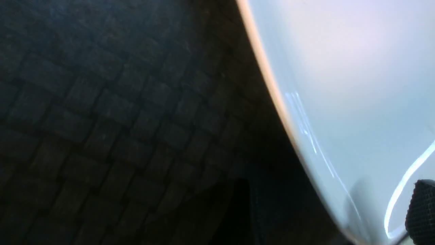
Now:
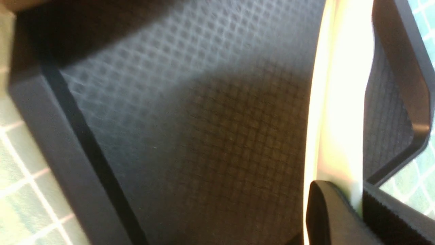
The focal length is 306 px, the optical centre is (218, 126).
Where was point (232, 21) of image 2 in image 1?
out of view
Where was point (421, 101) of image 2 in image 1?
out of view
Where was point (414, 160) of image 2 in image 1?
out of view
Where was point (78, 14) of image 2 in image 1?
out of view
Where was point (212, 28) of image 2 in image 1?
out of view
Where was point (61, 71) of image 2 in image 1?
out of view
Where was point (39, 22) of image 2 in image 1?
out of view
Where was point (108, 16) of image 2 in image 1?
out of view
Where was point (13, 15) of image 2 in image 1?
out of view
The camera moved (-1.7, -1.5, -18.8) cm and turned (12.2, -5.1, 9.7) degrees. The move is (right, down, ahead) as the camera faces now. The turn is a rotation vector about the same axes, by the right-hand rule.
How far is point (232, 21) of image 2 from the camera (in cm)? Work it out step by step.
In image 1: out of view, so can't triangulate
Estimated depth: about 29.3 cm
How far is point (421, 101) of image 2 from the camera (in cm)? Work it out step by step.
In image 1: out of view, so can't triangulate
Estimated depth: about 38.3 cm
